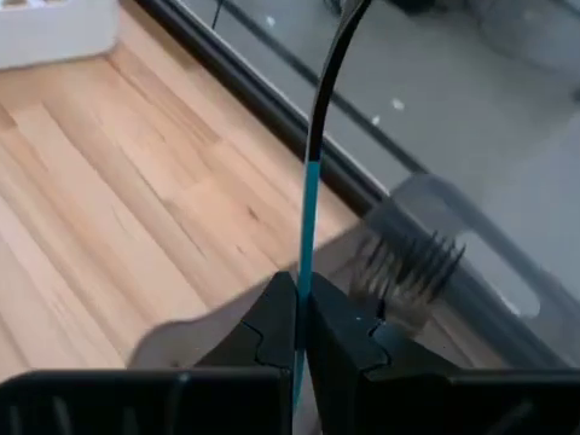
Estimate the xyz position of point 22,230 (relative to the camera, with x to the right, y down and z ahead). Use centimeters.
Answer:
(-16.6, 0.8, 23.2)

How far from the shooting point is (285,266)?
0.866 feet

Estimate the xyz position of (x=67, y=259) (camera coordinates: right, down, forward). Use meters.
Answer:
(-0.136, 0.025, 0.230)

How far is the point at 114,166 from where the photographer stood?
0.271 meters

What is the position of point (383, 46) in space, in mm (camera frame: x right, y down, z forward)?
(424, -778, 1808)

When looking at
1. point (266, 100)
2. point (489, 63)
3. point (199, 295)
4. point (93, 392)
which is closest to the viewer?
point (93, 392)

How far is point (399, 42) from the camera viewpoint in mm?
1851

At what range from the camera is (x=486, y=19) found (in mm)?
2160

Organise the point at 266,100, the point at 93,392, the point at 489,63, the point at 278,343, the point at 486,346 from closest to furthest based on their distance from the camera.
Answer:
the point at 93,392
the point at 278,343
the point at 486,346
the point at 266,100
the point at 489,63

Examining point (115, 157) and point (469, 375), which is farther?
point (115, 157)

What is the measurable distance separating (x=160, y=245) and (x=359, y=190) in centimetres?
14.7

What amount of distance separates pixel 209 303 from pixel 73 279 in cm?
8.2

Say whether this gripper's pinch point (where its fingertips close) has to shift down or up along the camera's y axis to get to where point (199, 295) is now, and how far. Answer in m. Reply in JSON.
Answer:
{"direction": "down", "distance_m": 0.029}

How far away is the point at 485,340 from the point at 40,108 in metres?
0.355

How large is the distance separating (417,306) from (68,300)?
0.687 feet

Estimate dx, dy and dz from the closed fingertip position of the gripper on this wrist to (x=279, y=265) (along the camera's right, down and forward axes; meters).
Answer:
(-0.011, 0.013, 0.154)

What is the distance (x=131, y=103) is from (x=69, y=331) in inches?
7.12

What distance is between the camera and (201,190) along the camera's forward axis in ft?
0.914

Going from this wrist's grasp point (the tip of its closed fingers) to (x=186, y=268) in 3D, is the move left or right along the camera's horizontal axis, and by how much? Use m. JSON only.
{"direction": "left", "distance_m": 0.070}

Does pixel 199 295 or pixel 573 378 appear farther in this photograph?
pixel 199 295

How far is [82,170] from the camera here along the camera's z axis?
26.3cm

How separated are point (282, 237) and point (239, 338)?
0.208 m

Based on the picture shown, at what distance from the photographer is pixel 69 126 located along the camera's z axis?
0.279 metres

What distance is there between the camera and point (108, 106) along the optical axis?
29.7 cm

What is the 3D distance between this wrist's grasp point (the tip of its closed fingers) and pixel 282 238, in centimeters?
16.5

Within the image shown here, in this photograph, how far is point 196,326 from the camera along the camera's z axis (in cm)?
22.8

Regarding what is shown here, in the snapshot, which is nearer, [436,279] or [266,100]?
[436,279]
